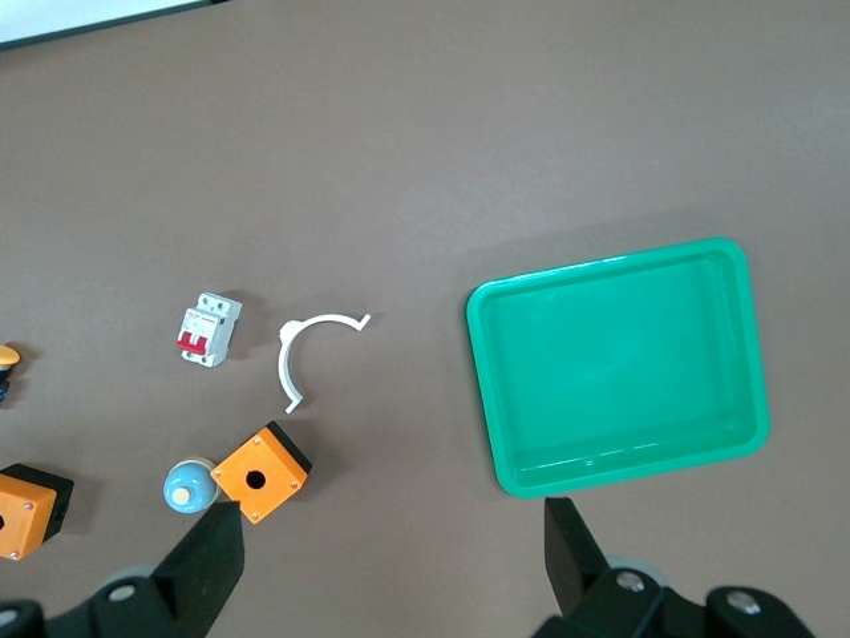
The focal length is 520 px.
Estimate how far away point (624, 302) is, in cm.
61.7
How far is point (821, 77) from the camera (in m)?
0.600
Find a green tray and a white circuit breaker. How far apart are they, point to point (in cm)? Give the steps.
Green tray: at (618, 364), depth ≈ 62.3 cm
White circuit breaker: at (207, 324), depth ≈ 55.1 cm
Gap in the image plane ≈ 47.0 cm
Depth gap = 62.3 − 55.1 = 7.2 cm
Total distance = √(gap in the image plane² + depth gap²) = √(47.0² + 7.2²) = 47.5 cm
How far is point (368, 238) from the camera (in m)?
0.611
